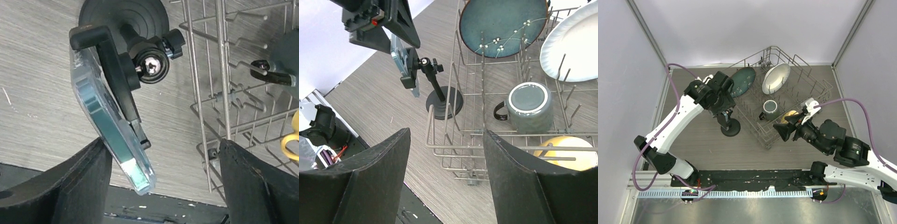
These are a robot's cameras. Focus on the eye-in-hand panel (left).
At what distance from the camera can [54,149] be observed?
0.400m

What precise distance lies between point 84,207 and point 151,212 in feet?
1.347

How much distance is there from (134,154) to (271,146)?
1.344 ft

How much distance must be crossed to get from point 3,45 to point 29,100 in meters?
0.074

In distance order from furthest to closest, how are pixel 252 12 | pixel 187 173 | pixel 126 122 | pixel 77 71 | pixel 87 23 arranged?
pixel 187 173 → pixel 252 12 → pixel 87 23 → pixel 126 122 → pixel 77 71

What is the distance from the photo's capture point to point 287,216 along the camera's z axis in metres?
0.065

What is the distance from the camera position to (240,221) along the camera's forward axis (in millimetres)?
109

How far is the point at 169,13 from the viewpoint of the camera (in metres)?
0.354

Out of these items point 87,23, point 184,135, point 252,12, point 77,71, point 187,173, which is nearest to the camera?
point 77,71

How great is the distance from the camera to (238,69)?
1.325 feet

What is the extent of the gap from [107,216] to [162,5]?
34.9 cm

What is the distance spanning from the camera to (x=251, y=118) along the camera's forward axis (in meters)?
0.442

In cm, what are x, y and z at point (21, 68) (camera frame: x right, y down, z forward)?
(-15.8, -5.3, 34.5)

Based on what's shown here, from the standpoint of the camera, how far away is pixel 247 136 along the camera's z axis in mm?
457

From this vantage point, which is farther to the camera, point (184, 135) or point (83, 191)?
point (184, 135)

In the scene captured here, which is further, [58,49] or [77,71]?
[58,49]

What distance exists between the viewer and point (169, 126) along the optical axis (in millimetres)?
424

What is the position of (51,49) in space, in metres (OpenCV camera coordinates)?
(-0.121, -0.076, 0.343)

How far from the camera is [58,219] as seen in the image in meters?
0.081

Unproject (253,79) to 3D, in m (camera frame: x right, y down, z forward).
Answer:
(0.163, -0.051, 0.415)

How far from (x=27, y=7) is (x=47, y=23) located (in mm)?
26

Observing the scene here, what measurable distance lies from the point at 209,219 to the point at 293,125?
0.843 ft

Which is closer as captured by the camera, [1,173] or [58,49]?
[58,49]
